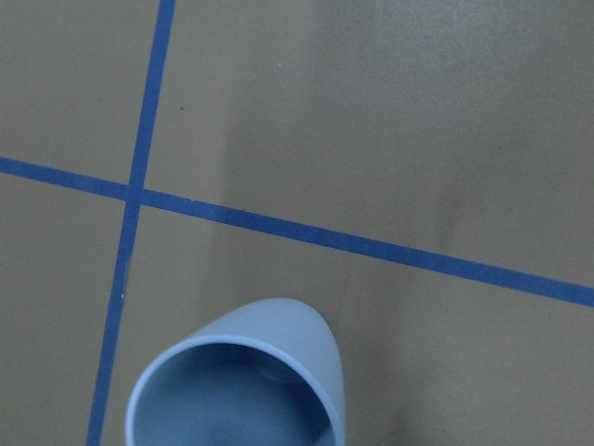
Please verify whether the lens is less than 100 mm from point (483,148). -> Nope
Compute the depth of point (130,397) in camera coordinates. -> 258 mm
Given 100 mm, is point (371,164) nearer the camera than that? -> Nope
